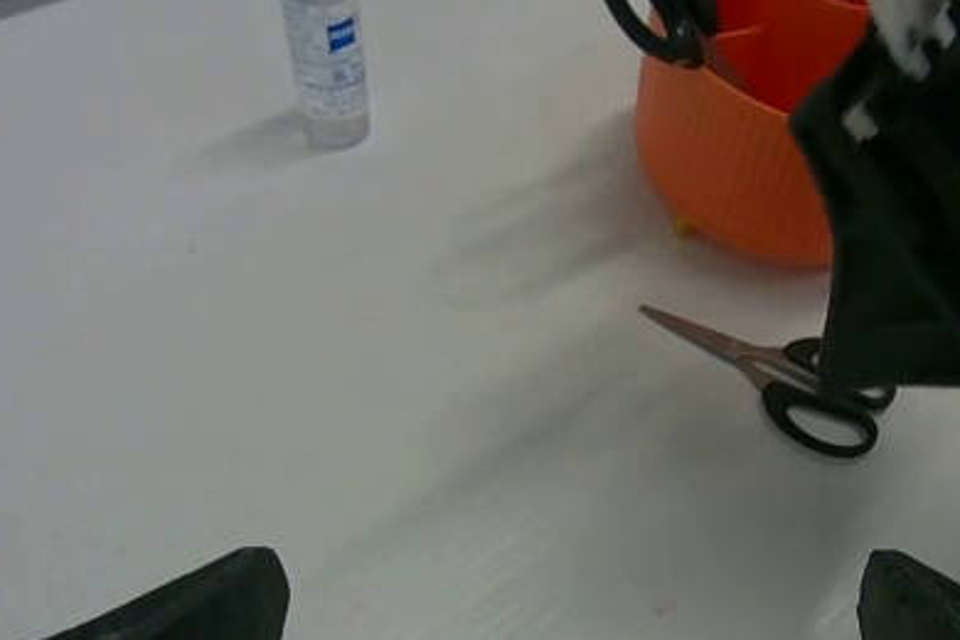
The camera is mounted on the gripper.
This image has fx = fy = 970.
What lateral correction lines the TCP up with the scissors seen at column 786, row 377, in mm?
Right by 84 mm.
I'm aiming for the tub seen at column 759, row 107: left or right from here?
Right.
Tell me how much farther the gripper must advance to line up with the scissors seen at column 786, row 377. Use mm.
Approximately 210 mm.
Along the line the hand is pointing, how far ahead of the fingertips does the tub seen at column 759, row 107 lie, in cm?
Approximately 25.9 cm.
